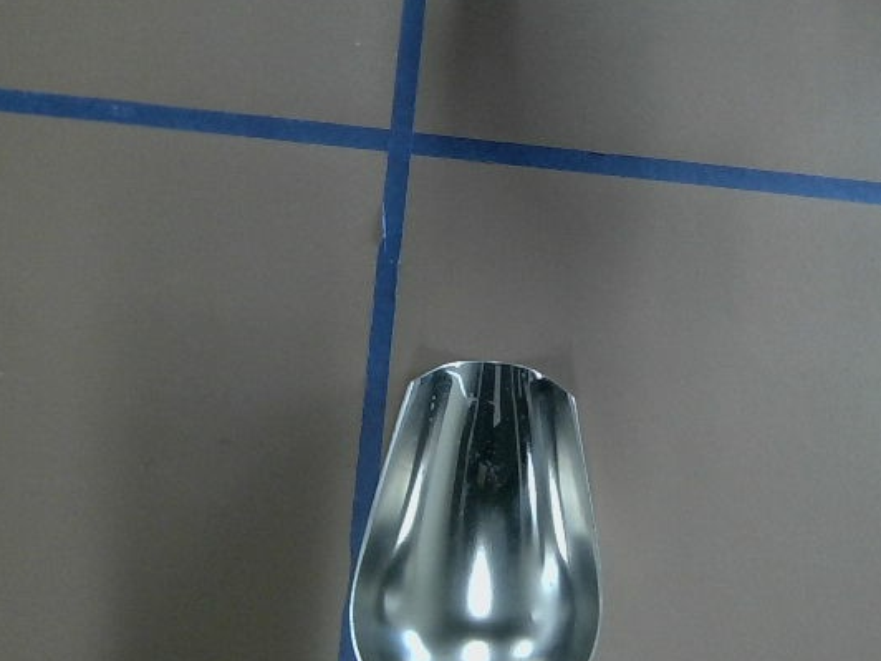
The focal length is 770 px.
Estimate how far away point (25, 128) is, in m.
0.33
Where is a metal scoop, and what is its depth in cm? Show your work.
Location: (476, 602)
Edge pixels: (363, 541), (598, 580)
Size in pixels = √((598 - 363)² + (580 - 541)²) = 238 px
Real size ≈ 9.9 cm
Depth = focal length · real size / size in pixels = 770 · 9.9 / 238 = 32.0 cm
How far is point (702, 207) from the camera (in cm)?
34.7
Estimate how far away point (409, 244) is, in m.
0.34
